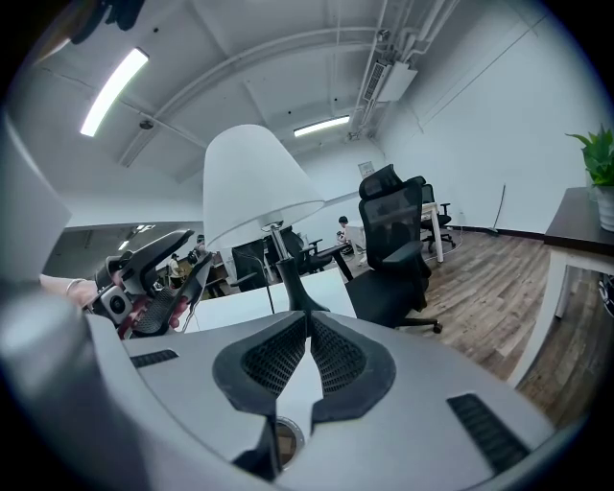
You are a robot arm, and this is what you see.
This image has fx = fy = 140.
<question>Now find how far point 354,207 is from point 394,141. Measure in meters. Tell me briefly.</question>
<answer>About 2.14 metres, straight-line.</answer>
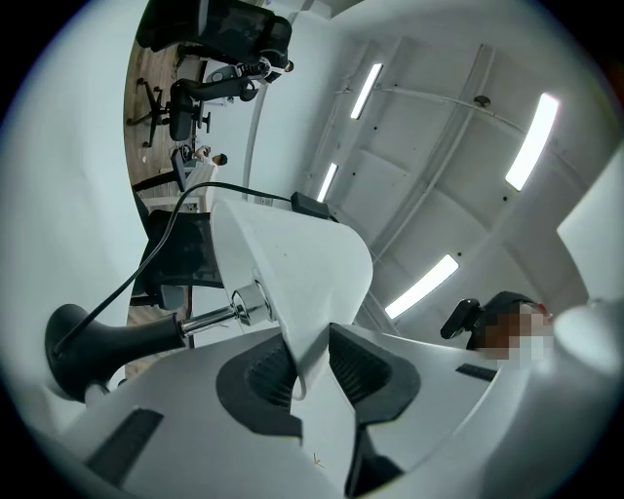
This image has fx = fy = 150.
<question>Now find how far point 219,290 is from point 270,150. Measure in meters. Tell me briefly.</question>
<answer>About 3.51 metres, straight-line.</answer>
